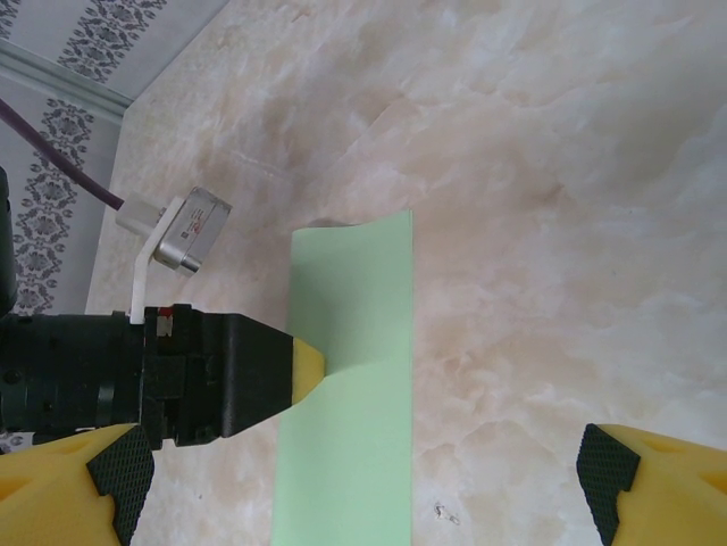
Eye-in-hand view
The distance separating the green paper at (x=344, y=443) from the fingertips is 17.4 cm.
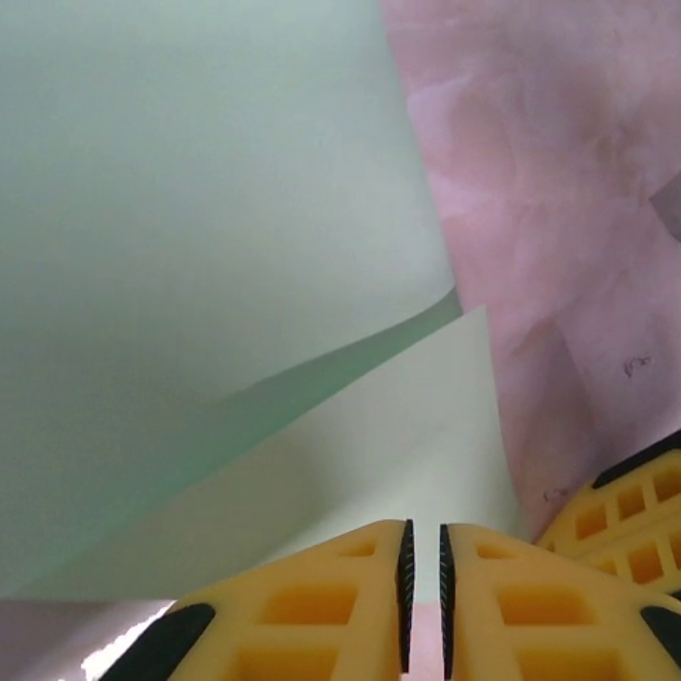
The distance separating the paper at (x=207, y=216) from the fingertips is 6.9 cm.
